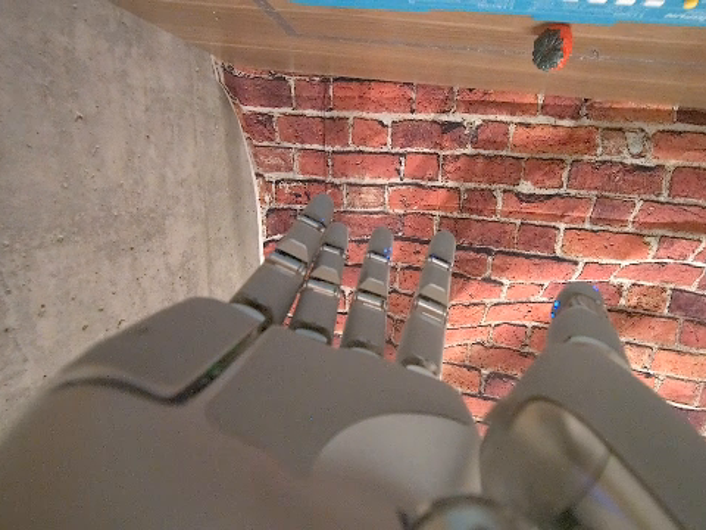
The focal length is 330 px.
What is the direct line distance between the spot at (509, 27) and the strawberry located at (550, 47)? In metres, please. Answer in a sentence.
Measured in 3D, the distance from the spot at (509, 27) to the strawberry located at (550, 47) is 0.056 metres.

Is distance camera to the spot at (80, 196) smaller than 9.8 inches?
No.

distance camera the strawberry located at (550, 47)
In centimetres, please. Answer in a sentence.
The range from the camera to the strawberry located at (550, 47) is 35.2 centimetres.

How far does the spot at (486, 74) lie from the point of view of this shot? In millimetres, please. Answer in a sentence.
The camera sees the spot at (486, 74) at a depth of 582 millimetres.

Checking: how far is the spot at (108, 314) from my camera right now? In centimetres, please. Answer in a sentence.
In this image, the depth of the spot at (108, 314) is roughly 52.9 centimetres.

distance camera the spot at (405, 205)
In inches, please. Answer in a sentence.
Seen from the camera, the spot at (405, 205) lies at a depth of 33.4 inches.

